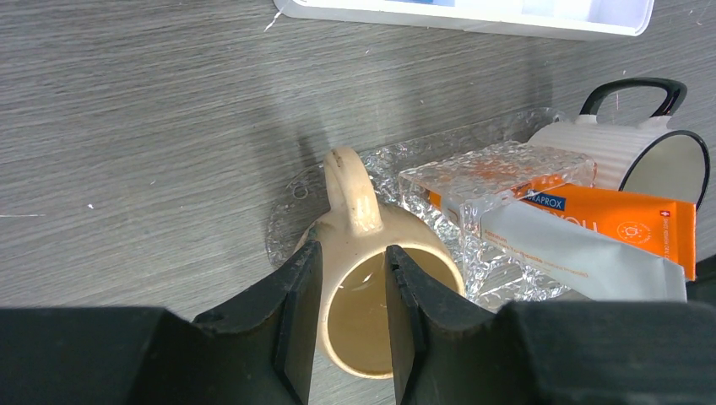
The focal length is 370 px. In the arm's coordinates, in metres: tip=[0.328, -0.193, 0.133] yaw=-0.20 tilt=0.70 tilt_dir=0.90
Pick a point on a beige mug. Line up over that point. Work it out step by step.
Beige mug: at (354, 194)
Where the gripper would land: (295, 190)
Error right in the picture: about 0.015 m
Error up in the picture: about 0.013 m
Picture right, in the arm's axes = (cos(yaw), sin(yaw)) = (cos(-0.20), sin(-0.20)) = (0.980, -0.199)
Picture up, in the arm's axes = (-sin(yaw), cos(yaw)) = (0.199, 0.980)
Move = error right * picture right + error up * picture up = 0.015 * (0.980, -0.199) + 0.013 * (0.199, 0.980) = (0.017, 0.010) m
New position = tip + move = (0.328, -0.193) + (0.017, 0.010) = (0.345, -0.183) m
Distance to move = sqrt(0.017^2 + 0.010^2) = 0.01972 m
Lined up before the move (within 0.02 m)? 0.01972 < 0.02, so yes
